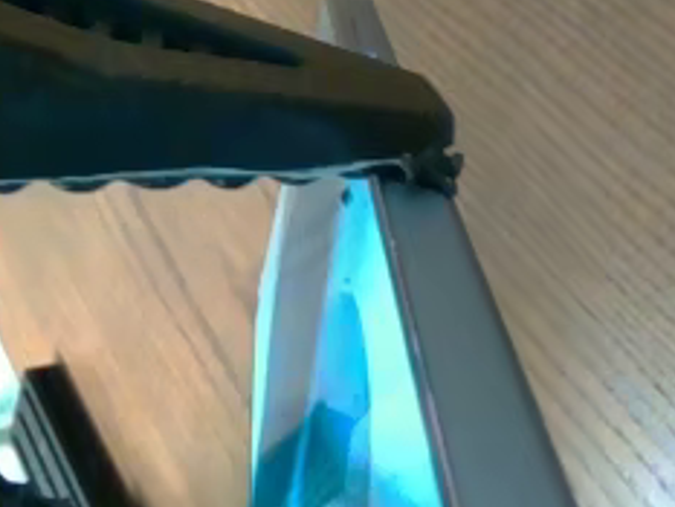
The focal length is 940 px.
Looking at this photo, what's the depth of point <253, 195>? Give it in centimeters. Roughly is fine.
About 36 centimeters.

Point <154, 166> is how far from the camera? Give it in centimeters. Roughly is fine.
About 7 centimeters.

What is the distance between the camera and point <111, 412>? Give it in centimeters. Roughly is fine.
About 48 centimeters.

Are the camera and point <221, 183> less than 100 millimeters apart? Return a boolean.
True

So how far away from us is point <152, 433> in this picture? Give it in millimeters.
About 443 millimeters.

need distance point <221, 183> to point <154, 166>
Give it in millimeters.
About 10 millimeters.

